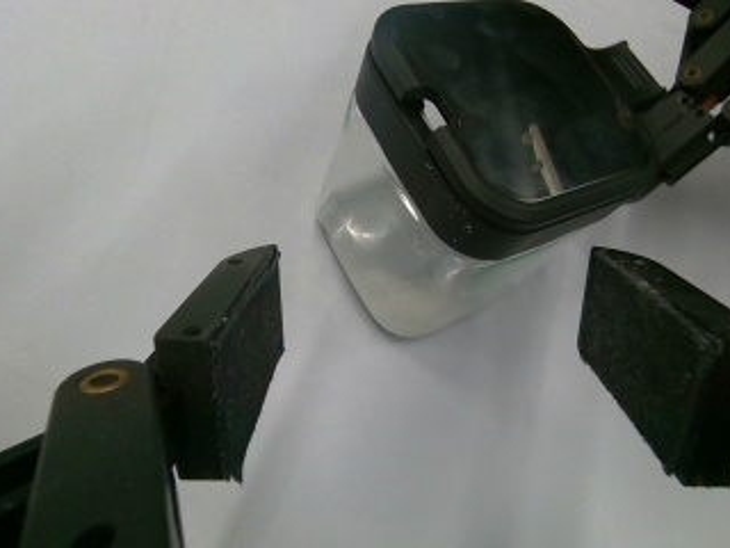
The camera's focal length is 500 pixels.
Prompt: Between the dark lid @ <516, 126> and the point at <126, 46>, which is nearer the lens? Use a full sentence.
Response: Of the point at <126, 46> and the dark lid @ <516, 126>, the one in front from the camera's view is the dark lid @ <516, 126>.

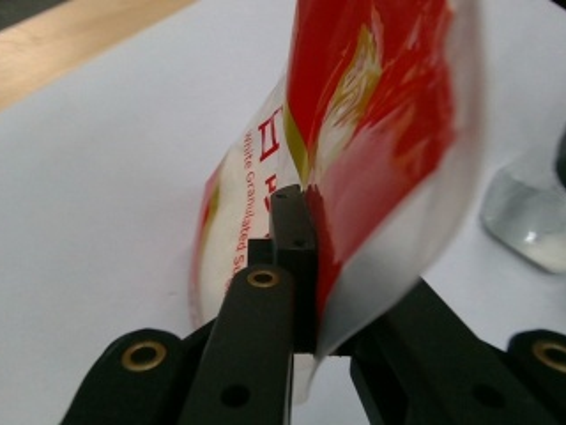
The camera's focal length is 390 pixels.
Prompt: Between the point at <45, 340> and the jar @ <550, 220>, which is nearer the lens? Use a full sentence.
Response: Of the jar @ <550, 220> and the point at <45, 340>, the one in front from the camera's view is the point at <45, 340>.

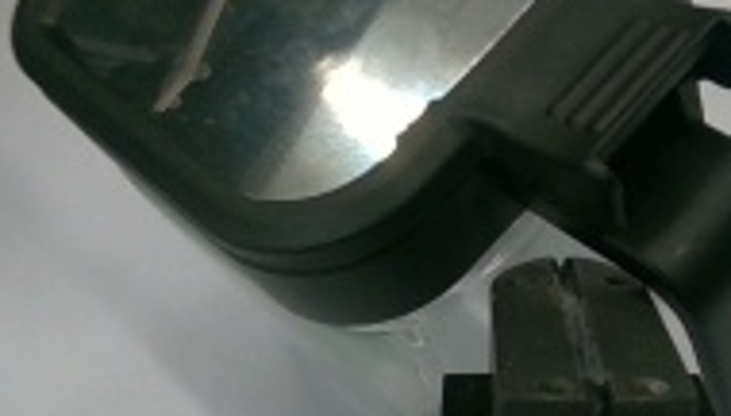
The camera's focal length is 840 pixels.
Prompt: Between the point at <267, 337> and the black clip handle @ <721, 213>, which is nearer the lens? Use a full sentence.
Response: Of the black clip handle @ <721, 213> and the point at <267, 337>, the one in front from the camera's view is the black clip handle @ <721, 213>.

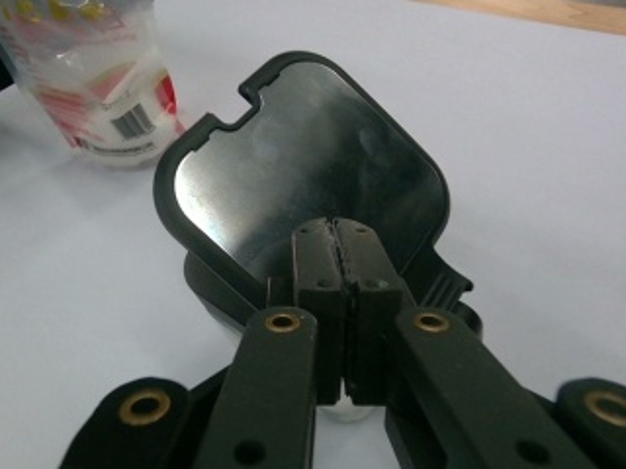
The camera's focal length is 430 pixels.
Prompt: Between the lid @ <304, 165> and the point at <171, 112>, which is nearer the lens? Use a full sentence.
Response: Of the point at <171, 112> and the lid @ <304, 165>, the one in front from the camera's view is the lid @ <304, 165>.

